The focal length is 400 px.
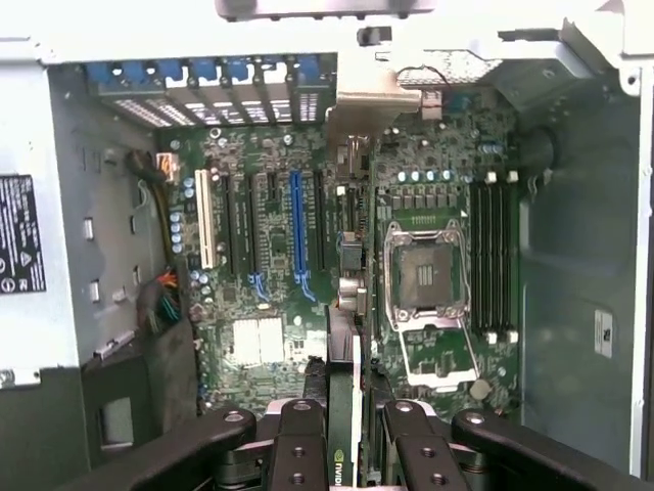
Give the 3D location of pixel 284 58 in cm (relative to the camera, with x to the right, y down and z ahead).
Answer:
(-2.5, -11.7, 24.5)

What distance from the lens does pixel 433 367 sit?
0.386 meters

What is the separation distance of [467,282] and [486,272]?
0.067 feet

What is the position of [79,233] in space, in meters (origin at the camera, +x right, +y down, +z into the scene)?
(-0.144, -0.010, 0.232)

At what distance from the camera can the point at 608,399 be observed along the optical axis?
0.862 ft

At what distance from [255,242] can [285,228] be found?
0.098 feet

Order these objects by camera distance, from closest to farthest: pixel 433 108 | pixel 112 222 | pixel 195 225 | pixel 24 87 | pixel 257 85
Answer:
pixel 24 87, pixel 257 85, pixel 112 222, pixel 433 108, pixel 195 225

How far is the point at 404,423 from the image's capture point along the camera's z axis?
0.322ft

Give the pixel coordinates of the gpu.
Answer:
(347, 410)

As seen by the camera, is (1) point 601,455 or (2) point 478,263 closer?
(1) point 601,455

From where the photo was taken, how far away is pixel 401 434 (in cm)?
9.2

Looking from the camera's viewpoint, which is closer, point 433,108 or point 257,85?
point 257,85

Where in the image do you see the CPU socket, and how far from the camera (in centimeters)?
(429, 272), 37.5 centimeters

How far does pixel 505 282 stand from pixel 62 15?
14.99 inches

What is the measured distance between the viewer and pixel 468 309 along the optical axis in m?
0.375

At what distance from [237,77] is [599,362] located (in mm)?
305

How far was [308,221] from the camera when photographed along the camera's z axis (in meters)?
0.365

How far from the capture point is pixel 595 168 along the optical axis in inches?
10.57

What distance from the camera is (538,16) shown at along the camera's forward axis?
229 millimetres
